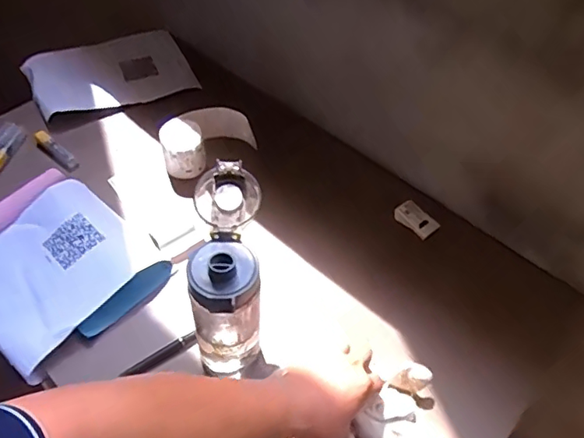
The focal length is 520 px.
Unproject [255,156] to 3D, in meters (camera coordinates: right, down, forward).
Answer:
(-0.061, -0.106, 0.891)

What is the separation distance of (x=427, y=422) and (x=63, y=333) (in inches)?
17.15

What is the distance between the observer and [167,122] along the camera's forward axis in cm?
80.2

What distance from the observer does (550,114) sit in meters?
0.61

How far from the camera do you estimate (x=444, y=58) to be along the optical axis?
689mm

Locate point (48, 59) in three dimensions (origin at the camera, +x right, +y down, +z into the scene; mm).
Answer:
(-441, -289, 952)

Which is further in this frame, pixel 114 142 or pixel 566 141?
pixel 114 142

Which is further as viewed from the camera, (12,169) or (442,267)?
(442,267)

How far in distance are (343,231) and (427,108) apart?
0.987ft

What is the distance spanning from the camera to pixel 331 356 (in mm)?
694

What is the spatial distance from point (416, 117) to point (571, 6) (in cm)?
26.8

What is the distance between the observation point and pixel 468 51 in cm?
65.9

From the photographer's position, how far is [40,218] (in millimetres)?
730

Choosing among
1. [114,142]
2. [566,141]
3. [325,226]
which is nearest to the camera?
[566,141]

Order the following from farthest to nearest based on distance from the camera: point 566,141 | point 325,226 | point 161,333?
point 325,226, point 161,333, point 566,141

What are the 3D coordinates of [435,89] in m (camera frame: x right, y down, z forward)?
(0.198, -0.179, 0.724)

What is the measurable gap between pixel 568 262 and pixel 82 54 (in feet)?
2.93

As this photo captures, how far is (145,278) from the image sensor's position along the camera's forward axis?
67.5 cm

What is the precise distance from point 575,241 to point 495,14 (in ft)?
1.02

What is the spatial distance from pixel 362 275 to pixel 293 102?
36.1cm

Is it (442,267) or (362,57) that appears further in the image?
(442,267)

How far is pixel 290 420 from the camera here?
1.492 feet

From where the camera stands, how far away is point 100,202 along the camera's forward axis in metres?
0.75
